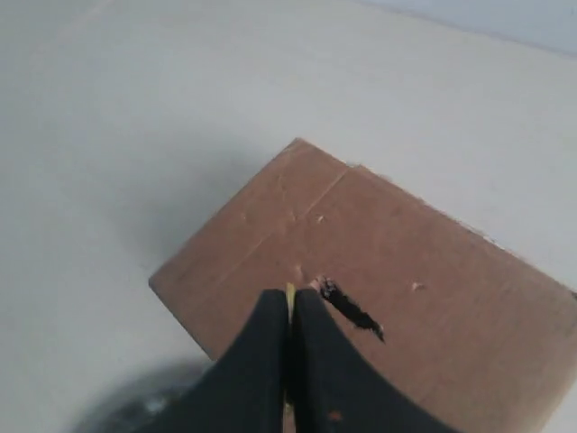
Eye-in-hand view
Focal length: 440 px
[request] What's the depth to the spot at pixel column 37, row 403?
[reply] 37 cm.
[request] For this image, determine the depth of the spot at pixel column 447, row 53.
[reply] Looks like 45 cm.
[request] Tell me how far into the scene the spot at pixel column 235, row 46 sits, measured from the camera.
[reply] The depth is 56 cm.
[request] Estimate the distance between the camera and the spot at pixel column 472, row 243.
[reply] It's 23 cm away.
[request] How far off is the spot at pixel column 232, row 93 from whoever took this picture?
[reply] 51 cm, roughly.
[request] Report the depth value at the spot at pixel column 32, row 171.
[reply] It's about 53 cm away.
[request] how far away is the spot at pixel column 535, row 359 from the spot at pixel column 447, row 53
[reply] Estimated: 34 cm.
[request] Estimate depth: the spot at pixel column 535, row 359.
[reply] Close to 20 cm.
